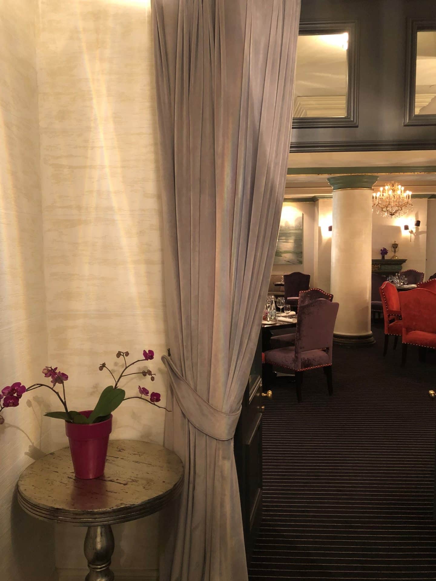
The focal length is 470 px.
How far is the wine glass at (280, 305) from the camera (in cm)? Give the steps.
Endpoints: (279, 296), (281, 312)
True size ~ 19.5 cm
Apparent size = sqrt((281 - 279)**2 + (312 - 296)**2) = 16 px
Distance from the camera = focal length * true size / apparent size = 470 * 19.5 / 16 = 572.8 cm
